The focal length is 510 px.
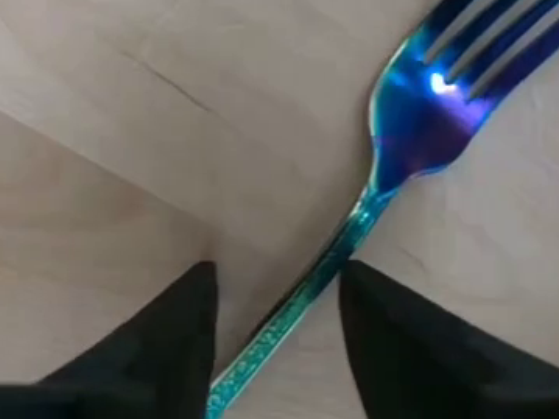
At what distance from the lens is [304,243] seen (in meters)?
0.121

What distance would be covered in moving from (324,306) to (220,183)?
0.136 ft

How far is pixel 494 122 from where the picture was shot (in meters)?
0.123

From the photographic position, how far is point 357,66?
11.2cm

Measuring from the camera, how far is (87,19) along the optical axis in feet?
0.315

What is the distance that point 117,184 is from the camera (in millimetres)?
107

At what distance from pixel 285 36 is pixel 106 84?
39 millimetres

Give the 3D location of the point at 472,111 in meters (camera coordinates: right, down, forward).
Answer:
(0.042, -0.022, 0.115)

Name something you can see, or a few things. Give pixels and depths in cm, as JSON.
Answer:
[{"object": "thin iridescent-blue metal fork", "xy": [410, 122], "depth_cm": 11.3}]

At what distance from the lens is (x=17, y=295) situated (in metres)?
0.109

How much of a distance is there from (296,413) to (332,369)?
0.015m

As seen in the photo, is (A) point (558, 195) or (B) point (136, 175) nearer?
(B) point (136, 175)

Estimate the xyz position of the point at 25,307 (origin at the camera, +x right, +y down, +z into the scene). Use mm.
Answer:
(-58, 23, 111)

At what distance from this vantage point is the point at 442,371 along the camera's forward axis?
0.066 meters

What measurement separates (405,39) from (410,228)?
44 mm

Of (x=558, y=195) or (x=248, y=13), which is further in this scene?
(x=558, y=195)

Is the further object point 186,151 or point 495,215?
point 495,215

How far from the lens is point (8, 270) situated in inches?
4.22
